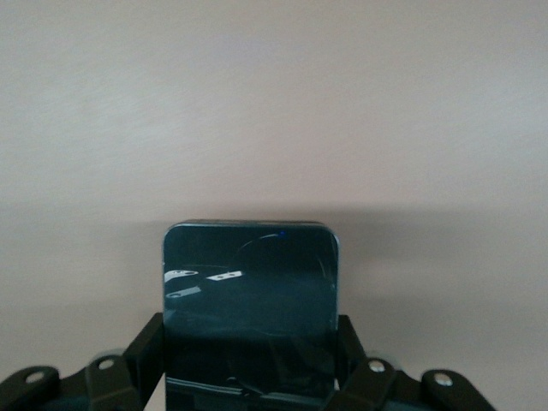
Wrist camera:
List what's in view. Dark glossy phone-like object, black gripper fingers, pale surface
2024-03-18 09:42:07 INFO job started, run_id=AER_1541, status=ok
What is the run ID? AER_1541
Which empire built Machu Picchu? The Inca Empire
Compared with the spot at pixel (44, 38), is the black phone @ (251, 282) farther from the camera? no
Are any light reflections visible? Yes, bright light reflections are visible.
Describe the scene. A dark, glossy, phone-like object with rounded corners sits between two black gripper fingers. Behind it is a plain pale surface with soft shadows.
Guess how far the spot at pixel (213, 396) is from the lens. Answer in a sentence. I'd estimate 14.1 cm.
